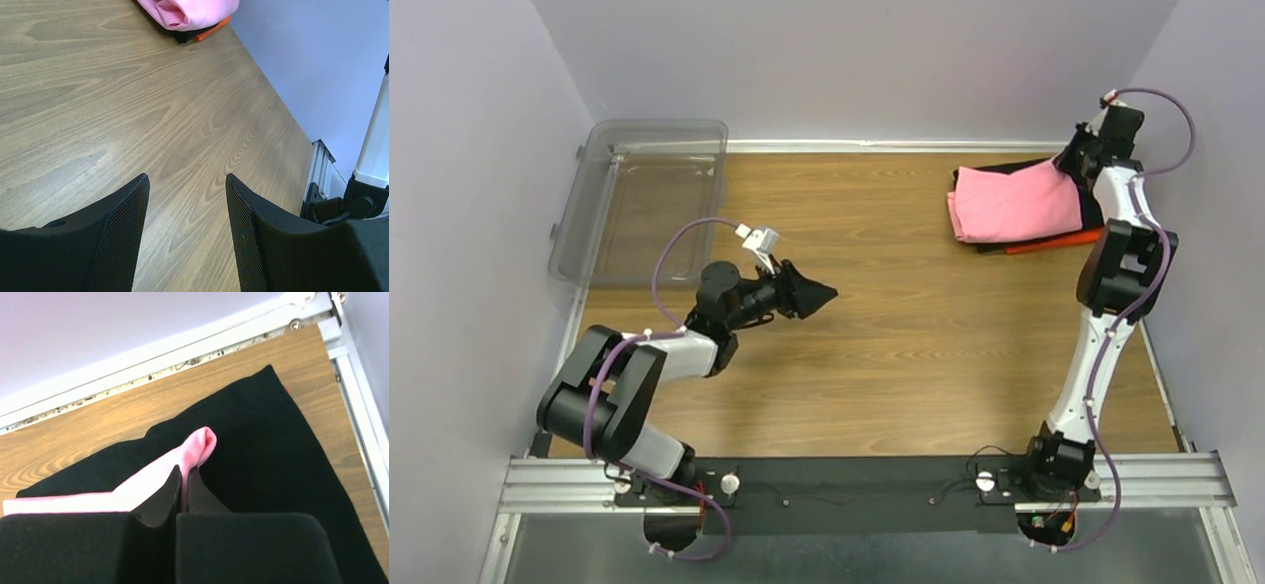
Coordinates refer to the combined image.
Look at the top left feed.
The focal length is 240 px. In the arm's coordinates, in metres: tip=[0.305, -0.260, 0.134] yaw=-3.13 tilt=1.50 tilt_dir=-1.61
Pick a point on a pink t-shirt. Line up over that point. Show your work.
Pink t-shirt: pixel (189, 12)
Where the gripper would land: (108, 222)
Offset right in the image ≈ 0.035 m
Offset up in the image ≈ 0.335 m
Image right, in the arm's axes = (cos(yaw), sin(yaw)) = (cos(-3.13), sin(-3.13)) = (-1.000, -0.012)
Image up, in the arm's axes = (-sin(yaw), cos(yaw)) = (0.012, -1.000)
Move = offset right × image right + offset up × image up = 0.035 × (-1.000, -0.012) + 0.335 × (0.012, -1.000) = (-0.031, -0.335) m
Goal = tip + move = (0.305, -0.260) + (-0.031, -0.335) = (0.274, -0.595) m
Distance to move = √((-0.031)² + (-0.335)²) = 0.336 m
Already lined up (within 0.02 m)? 0.336 ≥ 0.02, so no
